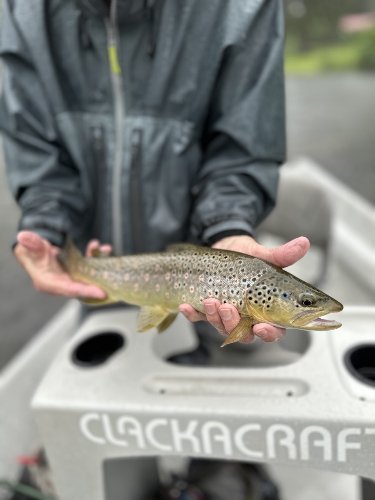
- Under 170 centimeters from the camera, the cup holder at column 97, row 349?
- Yes.
